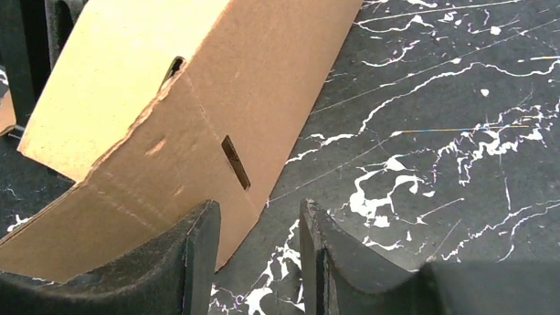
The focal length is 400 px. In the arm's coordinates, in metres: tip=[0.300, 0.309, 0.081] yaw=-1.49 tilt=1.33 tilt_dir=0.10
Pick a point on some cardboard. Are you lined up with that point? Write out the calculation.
Cardboard: at (197, 58)
Where the gripper would land, going straight down: (272, 249)
Error right in the image ≈ -0.008 m
Error up in the image ≈ 0.022 m
Image right, in the arm's axes = (cos(yaw), sin(yaw)) = (cos(-1.49), sin(-1.49)) = (0.081, -0.997)
Image up, in the arm's axes = (-sin(yaw), cos(yaw)) = (0.997, 0.081)
Move = error right * image right + error up * image up = -0.008 * (0.081, -0.997) + 0.022 * (0.997, 0.081) = (0.021, 0.010) m
Goal = tip + move = (0.300, 0.309) + (0.021, 0.010) = (0.321, 0.319) m
Length of the move = sqrt(0.021^2 + 0.010^2) = 0.023 m
Lined up (within 0.02 m)? 0.023 >= 0.02, so no
